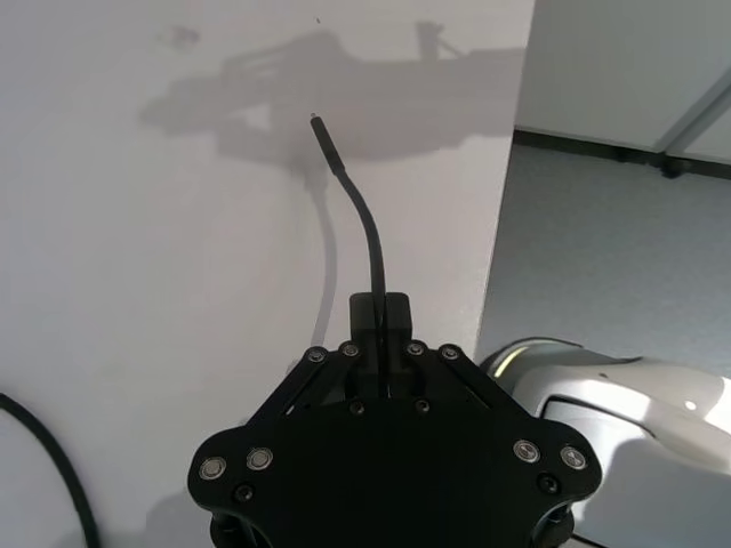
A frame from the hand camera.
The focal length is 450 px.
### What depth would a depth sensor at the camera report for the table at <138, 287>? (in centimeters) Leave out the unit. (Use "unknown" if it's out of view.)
21.9

